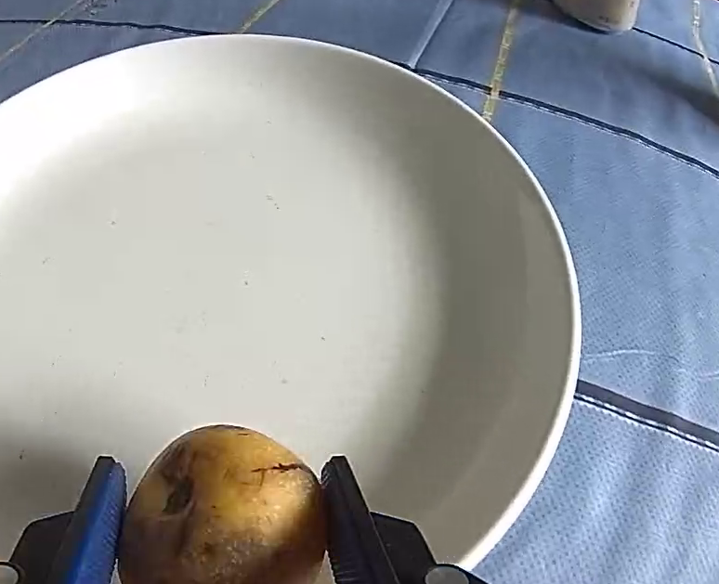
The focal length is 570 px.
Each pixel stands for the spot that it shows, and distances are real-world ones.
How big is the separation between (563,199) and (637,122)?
99 mm

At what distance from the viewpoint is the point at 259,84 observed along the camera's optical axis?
0.245 metres

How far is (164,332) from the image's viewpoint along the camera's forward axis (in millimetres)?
181

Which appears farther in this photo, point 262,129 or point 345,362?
point 262,129

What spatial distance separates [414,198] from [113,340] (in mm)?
123

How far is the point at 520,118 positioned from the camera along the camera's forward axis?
27.9 cm

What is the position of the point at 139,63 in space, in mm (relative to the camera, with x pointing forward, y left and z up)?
(237, 97, 108)

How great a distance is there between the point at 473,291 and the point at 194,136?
137 millimetres

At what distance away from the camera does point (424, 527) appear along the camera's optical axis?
134mm

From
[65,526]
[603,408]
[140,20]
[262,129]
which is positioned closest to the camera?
[65,526]

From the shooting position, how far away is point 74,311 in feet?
0.600

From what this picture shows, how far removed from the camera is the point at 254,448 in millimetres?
105

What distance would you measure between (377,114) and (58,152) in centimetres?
14.0

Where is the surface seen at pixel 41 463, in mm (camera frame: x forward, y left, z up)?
(148, 95, -52)

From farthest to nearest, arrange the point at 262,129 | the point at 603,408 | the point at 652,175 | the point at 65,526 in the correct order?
the point at 652,175 > the point at 262,129 > the point at 603,408 > the point at 65,526

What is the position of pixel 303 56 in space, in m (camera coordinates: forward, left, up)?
(0.241, 0.021, 0.106)

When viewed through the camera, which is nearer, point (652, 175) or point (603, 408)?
point (603, 408)

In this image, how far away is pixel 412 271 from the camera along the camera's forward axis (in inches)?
7.96

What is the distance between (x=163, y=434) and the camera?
0.159 metres

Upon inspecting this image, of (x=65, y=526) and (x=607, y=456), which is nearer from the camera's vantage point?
(x=65, y=526)

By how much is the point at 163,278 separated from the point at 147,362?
35 millimetres

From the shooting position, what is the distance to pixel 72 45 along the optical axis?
31.8 centimetres

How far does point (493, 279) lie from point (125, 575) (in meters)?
0.144
